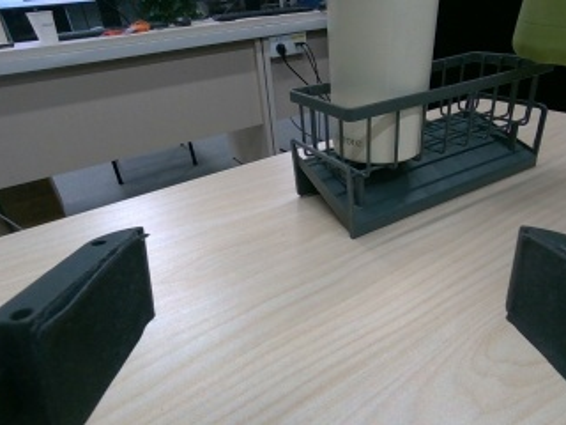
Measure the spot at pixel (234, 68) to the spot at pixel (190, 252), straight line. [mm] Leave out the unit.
1395
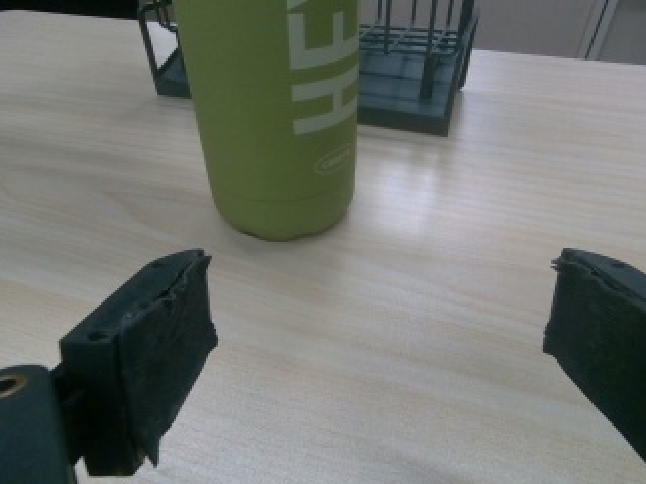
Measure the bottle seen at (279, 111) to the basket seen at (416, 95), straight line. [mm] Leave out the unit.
162
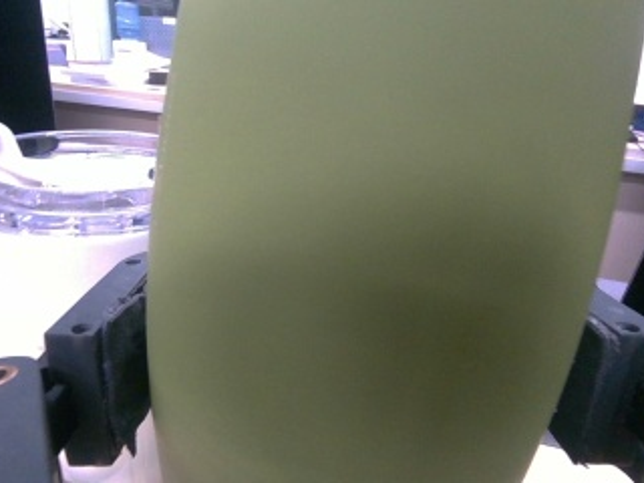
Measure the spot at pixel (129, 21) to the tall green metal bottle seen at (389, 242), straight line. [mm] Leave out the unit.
4214
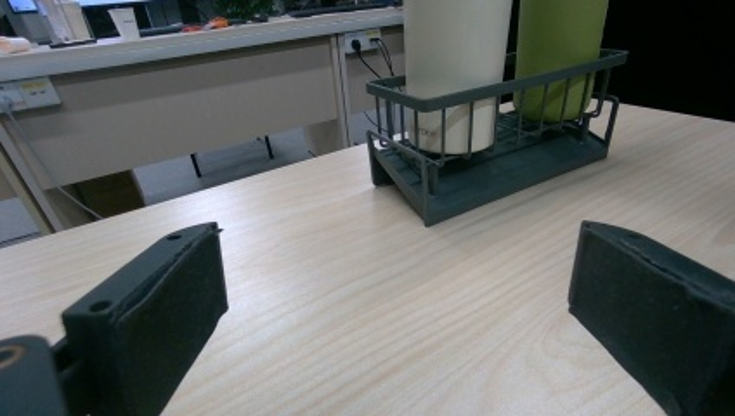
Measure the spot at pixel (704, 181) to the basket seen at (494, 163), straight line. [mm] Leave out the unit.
186
